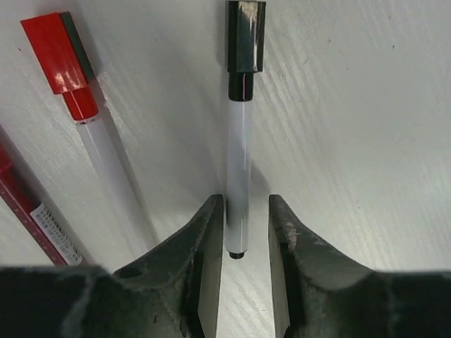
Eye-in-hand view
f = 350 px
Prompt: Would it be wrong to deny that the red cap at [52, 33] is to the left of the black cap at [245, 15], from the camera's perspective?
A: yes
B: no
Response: A

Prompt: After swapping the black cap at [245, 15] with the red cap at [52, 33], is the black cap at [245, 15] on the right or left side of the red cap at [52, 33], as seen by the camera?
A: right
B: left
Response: B

